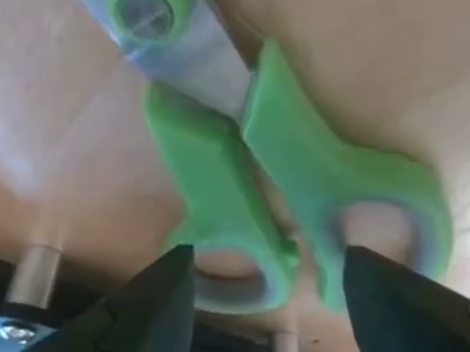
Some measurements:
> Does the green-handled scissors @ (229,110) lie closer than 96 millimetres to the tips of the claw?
Yes.
